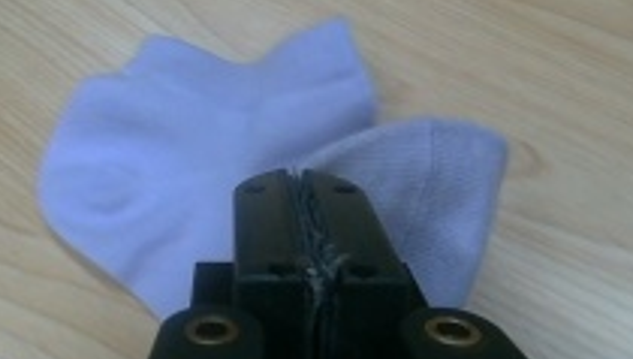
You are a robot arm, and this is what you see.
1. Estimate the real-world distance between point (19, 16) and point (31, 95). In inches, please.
~1.3 in
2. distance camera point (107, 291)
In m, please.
Around 0.173 m.
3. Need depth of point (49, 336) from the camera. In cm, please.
The depth is 16.8 cm.
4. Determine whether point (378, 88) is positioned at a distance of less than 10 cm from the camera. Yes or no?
no
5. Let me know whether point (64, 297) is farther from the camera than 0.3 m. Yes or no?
no
